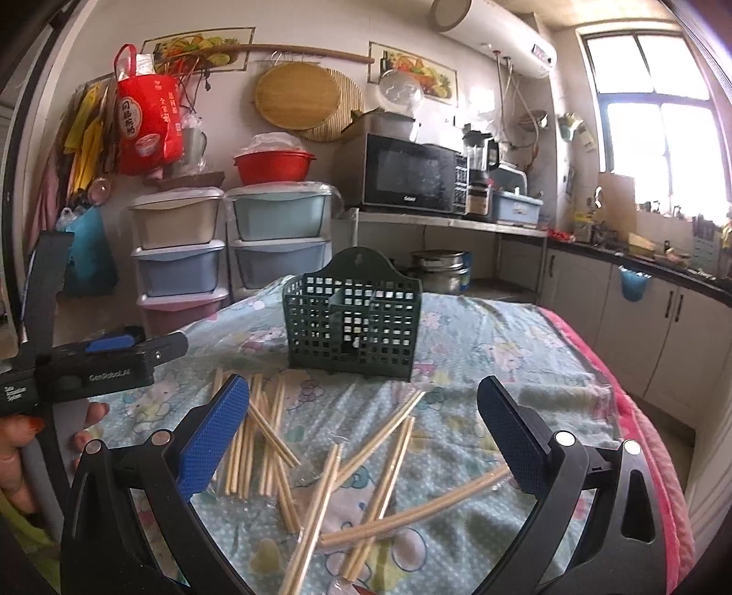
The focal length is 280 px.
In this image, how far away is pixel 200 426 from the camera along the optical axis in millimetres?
70

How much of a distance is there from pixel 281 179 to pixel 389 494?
0.90m

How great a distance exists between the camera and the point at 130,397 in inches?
10.14

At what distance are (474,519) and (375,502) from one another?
79mm

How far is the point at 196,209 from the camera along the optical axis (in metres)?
0.73

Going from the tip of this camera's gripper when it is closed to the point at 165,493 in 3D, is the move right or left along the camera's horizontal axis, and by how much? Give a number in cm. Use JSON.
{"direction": "left", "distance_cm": 4.8}

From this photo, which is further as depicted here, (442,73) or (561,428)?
(442,73)

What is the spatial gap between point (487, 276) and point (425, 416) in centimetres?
163.3

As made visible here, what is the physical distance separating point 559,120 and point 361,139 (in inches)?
62.99

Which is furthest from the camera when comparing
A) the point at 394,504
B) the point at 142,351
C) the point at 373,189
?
the point at 373,189

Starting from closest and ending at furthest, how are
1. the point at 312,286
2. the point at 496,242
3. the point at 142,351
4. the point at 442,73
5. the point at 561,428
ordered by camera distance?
the point at 142,351, the point at 561,428, the point at 312,286, the point at 442,73, the point at 496,242

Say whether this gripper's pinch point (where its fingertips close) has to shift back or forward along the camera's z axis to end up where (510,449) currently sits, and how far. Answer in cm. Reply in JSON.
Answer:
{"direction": "back", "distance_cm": 5.6}

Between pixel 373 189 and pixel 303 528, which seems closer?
pixel 303 528

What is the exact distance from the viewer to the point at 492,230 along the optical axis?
1.12 meters

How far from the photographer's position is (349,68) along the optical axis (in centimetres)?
102.6

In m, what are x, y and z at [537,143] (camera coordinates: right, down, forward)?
(1.191, -1.083, 1.427)

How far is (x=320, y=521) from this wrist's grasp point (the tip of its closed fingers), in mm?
130

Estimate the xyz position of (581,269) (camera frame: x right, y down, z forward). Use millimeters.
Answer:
(1162, -169, 1159)

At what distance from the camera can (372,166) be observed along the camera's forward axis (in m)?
0.88

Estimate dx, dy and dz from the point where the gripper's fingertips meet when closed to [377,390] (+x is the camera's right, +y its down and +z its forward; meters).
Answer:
(0.016, 0.073, 0.203)

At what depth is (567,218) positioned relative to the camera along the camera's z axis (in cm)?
153.5

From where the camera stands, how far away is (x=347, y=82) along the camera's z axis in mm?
1033

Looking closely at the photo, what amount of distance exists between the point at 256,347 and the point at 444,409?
29.8 centimetres

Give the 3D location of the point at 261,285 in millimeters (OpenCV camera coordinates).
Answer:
(-335, -52, 887)

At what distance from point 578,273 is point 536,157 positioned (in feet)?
2.94

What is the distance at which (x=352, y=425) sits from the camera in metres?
0.27
